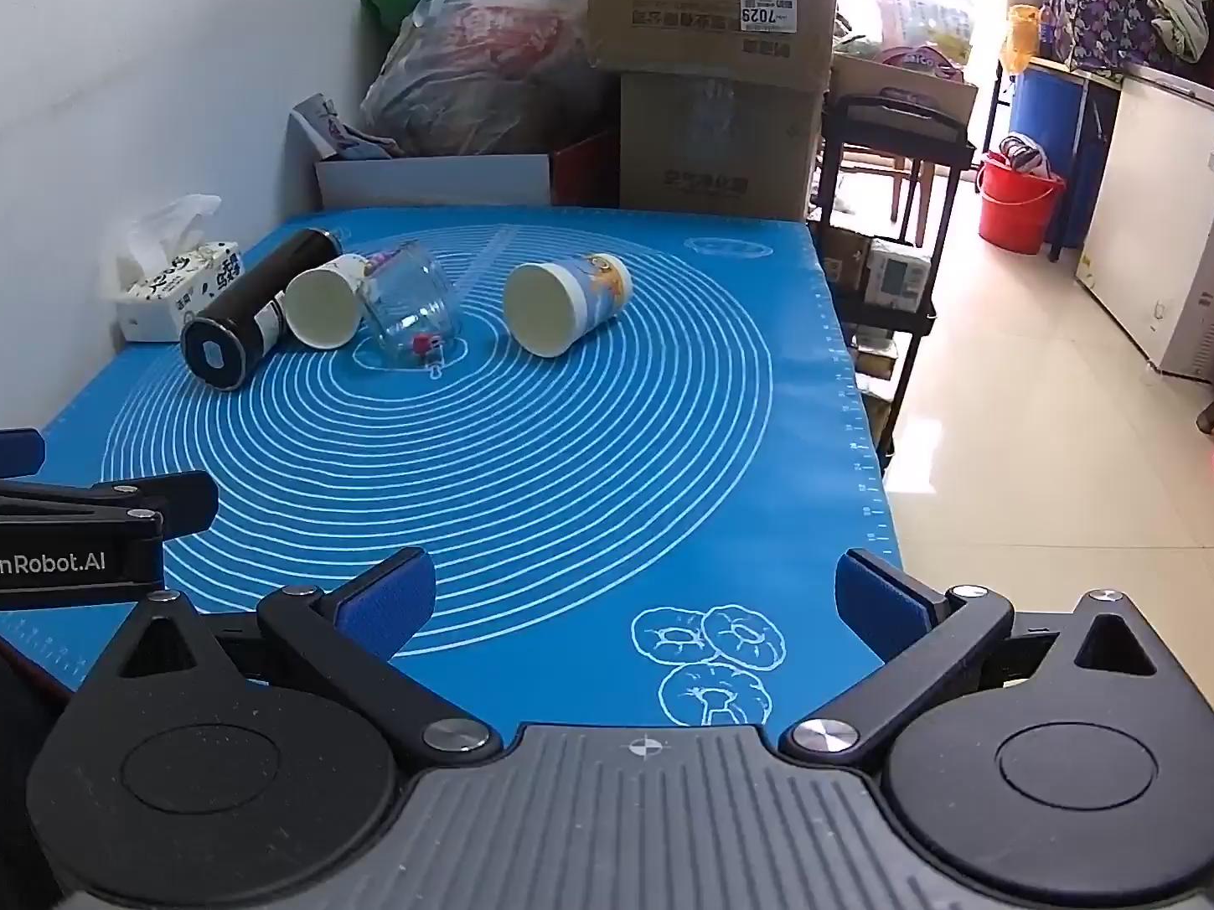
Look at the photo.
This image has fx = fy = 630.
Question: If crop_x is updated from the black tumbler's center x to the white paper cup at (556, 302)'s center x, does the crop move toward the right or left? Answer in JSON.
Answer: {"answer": "right"}

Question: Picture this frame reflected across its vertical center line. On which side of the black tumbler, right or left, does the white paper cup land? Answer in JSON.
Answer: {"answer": "left"}

